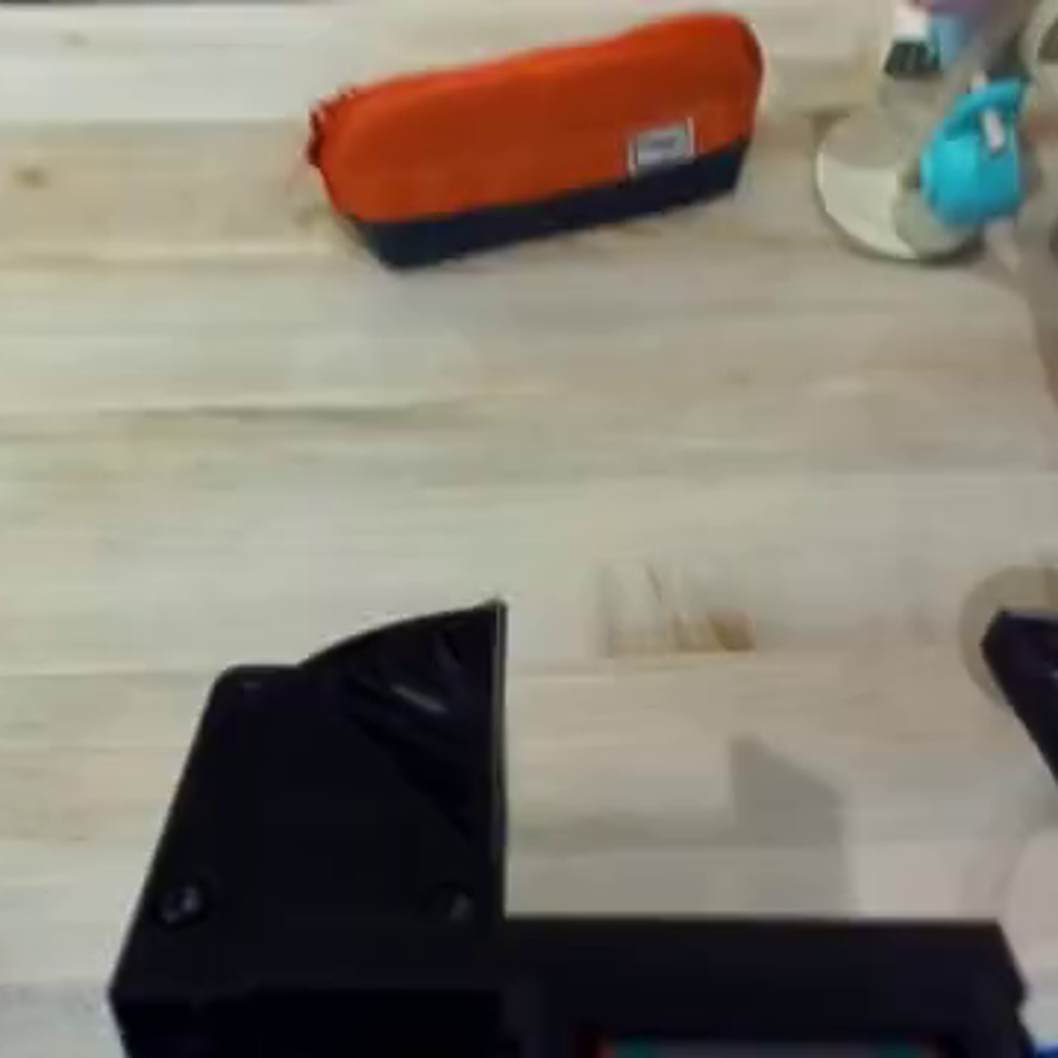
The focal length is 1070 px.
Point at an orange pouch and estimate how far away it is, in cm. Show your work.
Position in the image: (551, 142)
Endpoints: (328, 187), (756, 94)
Span in the image = √((756 - 328)² + (187 - 94)²) = 438 px
True span ≈ 22.9 cm
Distance = focal length × true span / span in the image = 1070 × 22.9 / 438 = 55.9 cm
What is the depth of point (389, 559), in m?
0.533
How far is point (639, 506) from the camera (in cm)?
54.2
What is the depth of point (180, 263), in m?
0.589
